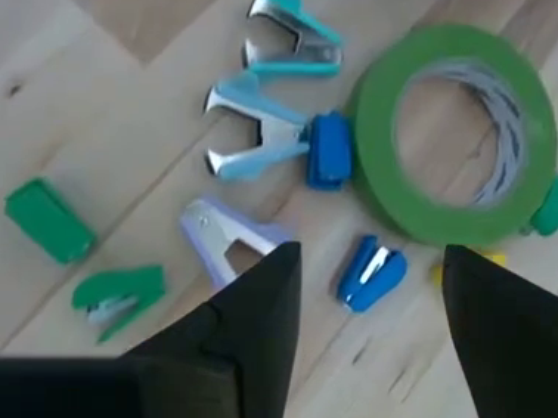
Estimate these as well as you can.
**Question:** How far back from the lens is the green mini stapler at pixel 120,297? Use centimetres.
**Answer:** About 21.5 centimetres.

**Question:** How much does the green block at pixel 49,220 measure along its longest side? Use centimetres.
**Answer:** Looks like 4.0 centimetres.

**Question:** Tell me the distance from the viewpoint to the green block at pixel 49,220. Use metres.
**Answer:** It's 0.203 metres away.

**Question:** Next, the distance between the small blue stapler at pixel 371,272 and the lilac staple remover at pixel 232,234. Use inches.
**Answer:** Roughly 2.9 inches in a straight line.

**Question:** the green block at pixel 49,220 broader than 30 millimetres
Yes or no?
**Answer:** no

